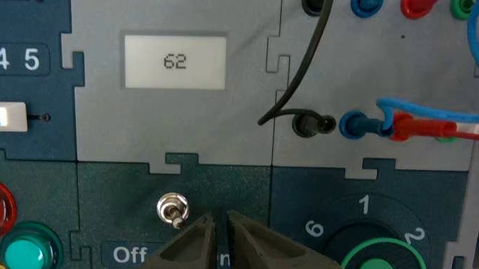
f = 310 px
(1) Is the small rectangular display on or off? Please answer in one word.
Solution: On
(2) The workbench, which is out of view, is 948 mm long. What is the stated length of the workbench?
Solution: The workbench is stated to be 948 mm long.
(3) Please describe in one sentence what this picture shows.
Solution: The picture shows a grey and dark blue-green control panel with a small numeric display, a toggle switch, coloured sockets with cables plugged in, and part of a dial, with dark gripper fingers at the bottom edge.
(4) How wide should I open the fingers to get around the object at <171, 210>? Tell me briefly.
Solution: The object at <171, 210>: about 0.7 inches.
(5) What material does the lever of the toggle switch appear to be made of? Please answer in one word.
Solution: Metal
